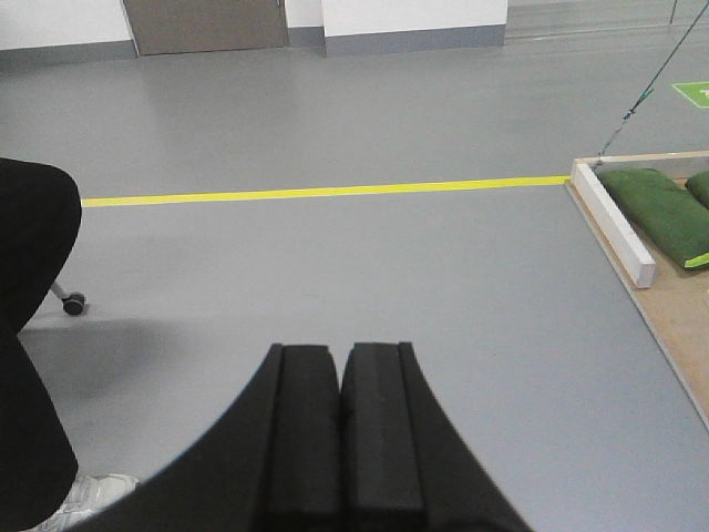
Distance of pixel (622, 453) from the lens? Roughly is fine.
101 centimeters.
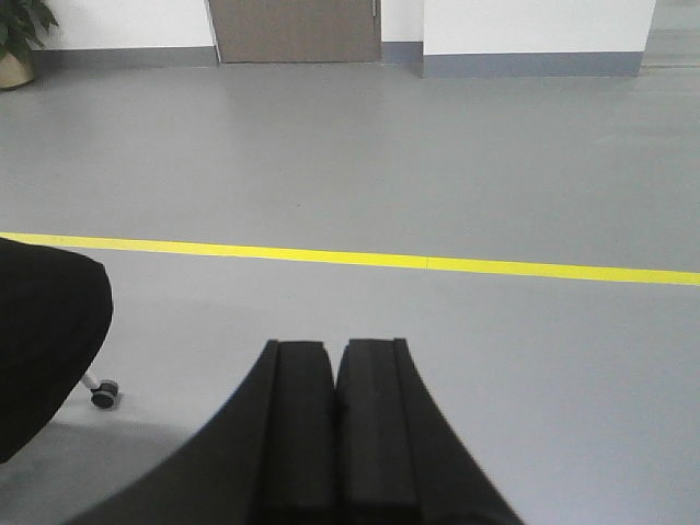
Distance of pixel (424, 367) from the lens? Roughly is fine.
120 centimeters.
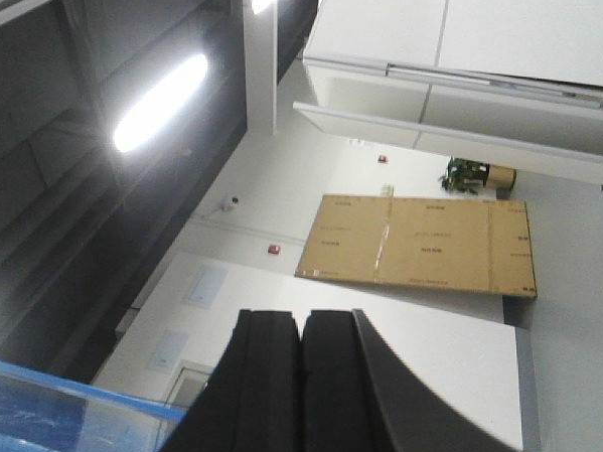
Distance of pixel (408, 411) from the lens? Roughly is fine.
8 centimeters.
